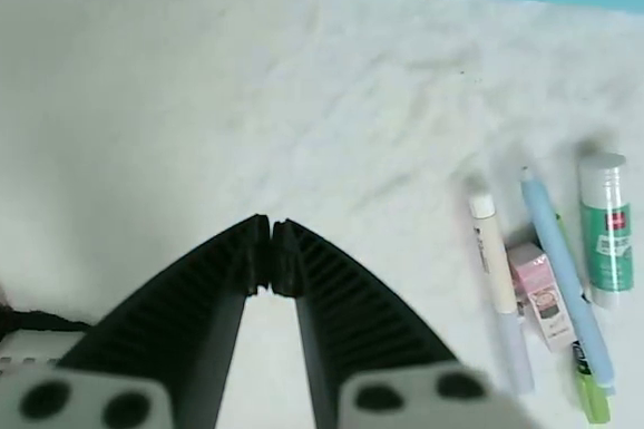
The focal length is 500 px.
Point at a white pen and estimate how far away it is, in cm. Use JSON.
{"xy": [490, 270], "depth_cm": 25.1}
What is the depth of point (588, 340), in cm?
27.0
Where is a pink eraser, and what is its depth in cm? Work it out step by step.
Pixel: (538, 295)
Endpoints: (526, 301), (559, 290)
Apparent span = sqrt((559 - 526)**2 + (301 - 290)**2) = 35 px
Actual span ~ 1.8 cm
Distance from the camera = focal length * actual span / apparent span = 500 * 1.8 / 35 = 25.7 cm
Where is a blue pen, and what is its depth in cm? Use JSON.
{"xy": [557, 270], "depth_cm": 25.3}
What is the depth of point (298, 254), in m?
0.12
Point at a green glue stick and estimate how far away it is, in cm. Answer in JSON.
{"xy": [605, 232], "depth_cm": 24.5}
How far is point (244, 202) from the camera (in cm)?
24.3
